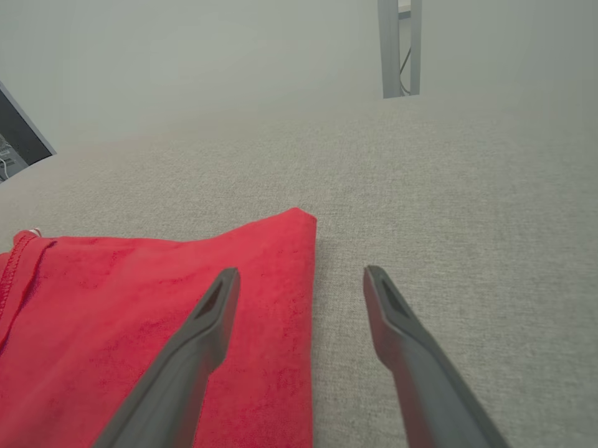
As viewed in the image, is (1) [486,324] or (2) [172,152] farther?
(2) [172,152]

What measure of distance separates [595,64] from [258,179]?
0.638m

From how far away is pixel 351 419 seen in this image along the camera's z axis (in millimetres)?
116

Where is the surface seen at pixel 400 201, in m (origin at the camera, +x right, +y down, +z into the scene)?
(0.064, -0.014, 0.198)

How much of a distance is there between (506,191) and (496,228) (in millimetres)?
35

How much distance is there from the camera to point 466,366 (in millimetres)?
118

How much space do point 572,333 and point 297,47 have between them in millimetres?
642

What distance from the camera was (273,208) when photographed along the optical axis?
0.738ft

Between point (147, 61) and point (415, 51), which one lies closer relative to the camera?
point (415, 51)

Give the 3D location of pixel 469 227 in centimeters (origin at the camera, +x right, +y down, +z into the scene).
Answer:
(9.4, 0.2, 16.9)

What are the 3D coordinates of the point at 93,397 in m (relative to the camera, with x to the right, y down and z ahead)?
(-0.084, 0.071, 0.118)

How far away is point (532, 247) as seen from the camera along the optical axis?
5.97 inches

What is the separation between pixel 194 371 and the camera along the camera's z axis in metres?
0.069

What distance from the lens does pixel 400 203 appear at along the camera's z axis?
196 mm

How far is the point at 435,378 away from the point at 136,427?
62mm

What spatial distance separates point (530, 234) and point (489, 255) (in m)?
0.027

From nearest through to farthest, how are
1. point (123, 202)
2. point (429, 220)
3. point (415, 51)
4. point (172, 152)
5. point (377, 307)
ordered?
1. point (377, 307)
2. point (429, 220)
3. point (123, 202)
4. point (172, 152)
5. point (415, 51)

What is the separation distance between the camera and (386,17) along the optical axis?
0.562 m

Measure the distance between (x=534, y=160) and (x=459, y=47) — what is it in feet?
1.539

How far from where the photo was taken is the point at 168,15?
63.4 centimetres

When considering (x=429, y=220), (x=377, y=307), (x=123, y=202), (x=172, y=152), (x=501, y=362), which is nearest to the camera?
(x=377, y=307)

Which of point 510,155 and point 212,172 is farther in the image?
point 212,172

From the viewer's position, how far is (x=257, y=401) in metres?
0.112
